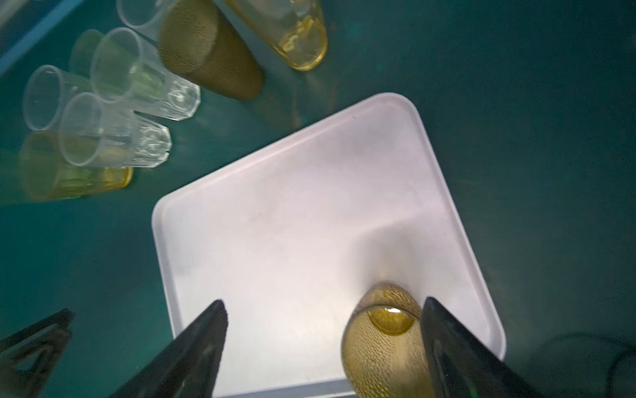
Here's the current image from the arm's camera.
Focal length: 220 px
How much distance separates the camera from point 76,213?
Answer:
Approximately 39.1 cm.
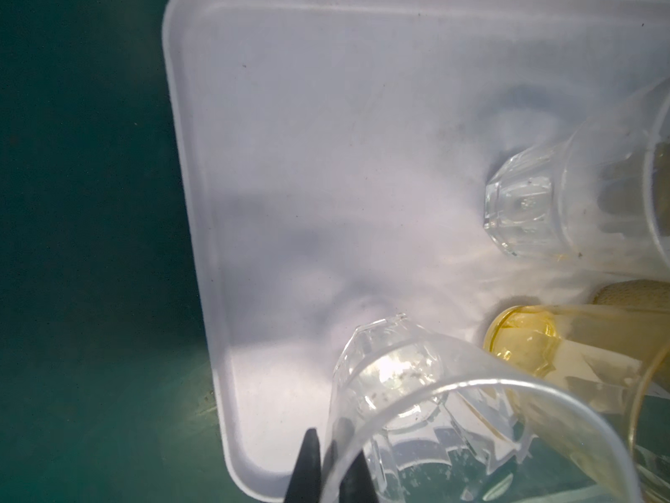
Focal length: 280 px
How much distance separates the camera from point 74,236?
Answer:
Approximately 14.1 cm.
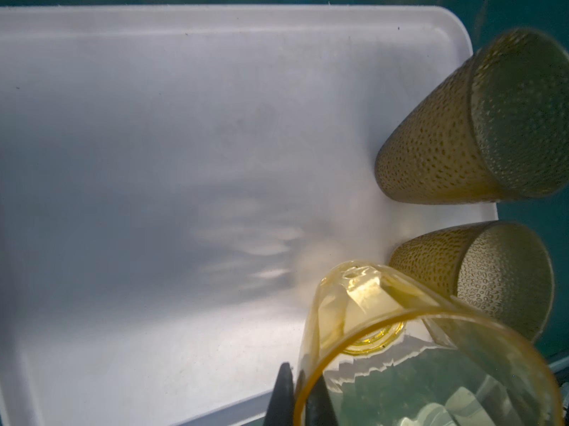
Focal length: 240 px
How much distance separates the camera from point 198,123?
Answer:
Approximately 17.6 cm.
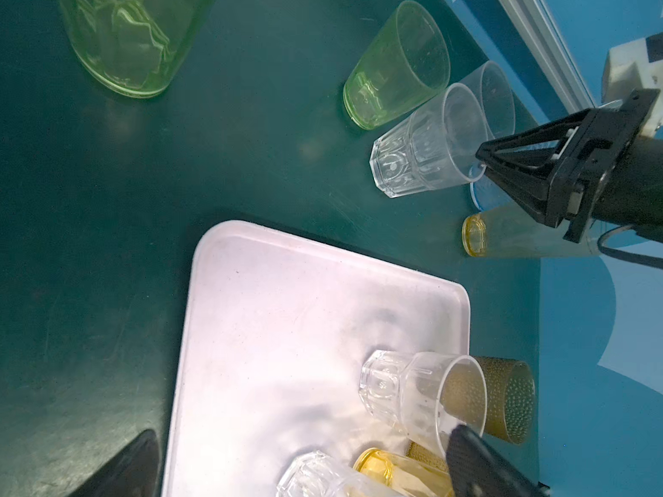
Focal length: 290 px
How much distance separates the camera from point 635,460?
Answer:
Approximately 52.9 cm.
